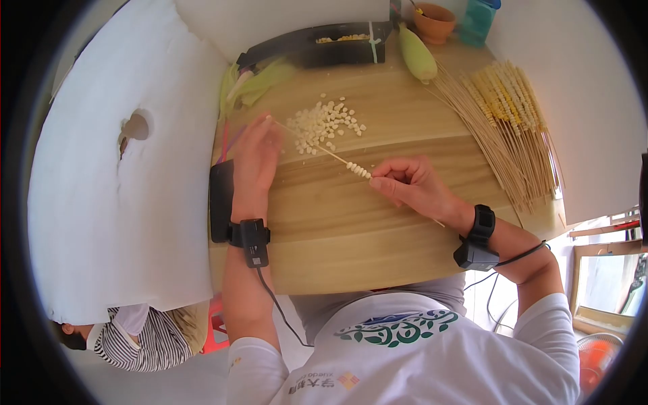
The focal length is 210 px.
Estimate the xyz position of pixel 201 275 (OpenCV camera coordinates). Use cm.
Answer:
(-26.6, 14.3, 31.0)

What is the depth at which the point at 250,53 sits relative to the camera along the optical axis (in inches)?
16.33

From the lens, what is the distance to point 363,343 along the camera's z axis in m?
0.23

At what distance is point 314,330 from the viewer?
1.431ft

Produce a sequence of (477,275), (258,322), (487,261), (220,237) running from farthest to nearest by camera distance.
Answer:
(477,275) > (220,237) > (258,322) > (487,261)

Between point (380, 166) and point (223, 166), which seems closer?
point (380, 166)

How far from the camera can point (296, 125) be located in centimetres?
36.6

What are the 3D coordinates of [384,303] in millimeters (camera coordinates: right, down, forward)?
(90, 214, 384)

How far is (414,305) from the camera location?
0.36 metres

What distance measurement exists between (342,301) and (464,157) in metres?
0.42

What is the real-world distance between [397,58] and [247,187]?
40.3 cm

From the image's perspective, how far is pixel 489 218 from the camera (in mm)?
234

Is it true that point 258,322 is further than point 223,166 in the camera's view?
No

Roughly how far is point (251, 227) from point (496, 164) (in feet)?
1.37

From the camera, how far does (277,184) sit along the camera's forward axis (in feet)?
1.18

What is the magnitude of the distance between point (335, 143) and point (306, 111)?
0.312 feet

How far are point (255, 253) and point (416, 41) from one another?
0.50 m

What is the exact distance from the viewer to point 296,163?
1.179 feet

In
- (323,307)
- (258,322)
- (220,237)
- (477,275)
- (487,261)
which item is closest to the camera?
(487,261)

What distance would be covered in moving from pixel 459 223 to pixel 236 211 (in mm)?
326

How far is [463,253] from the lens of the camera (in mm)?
233

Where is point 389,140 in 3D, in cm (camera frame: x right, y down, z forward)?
(8.5, -10.3, 33.8)

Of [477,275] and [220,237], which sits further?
[477,275]
